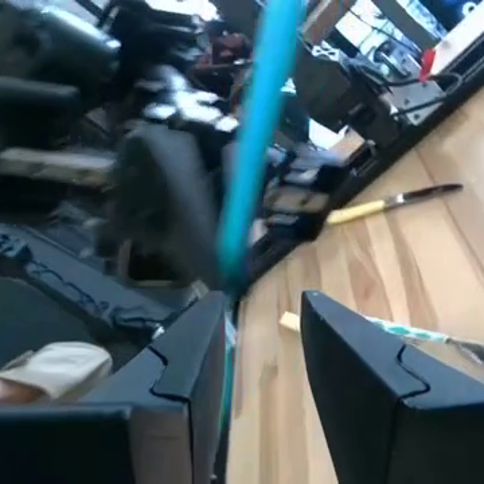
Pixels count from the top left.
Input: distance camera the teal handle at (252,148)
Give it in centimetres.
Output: 15.5 cm
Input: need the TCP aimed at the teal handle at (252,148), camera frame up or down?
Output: Up
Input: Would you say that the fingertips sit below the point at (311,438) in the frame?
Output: No
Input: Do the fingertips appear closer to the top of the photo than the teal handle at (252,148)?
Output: No
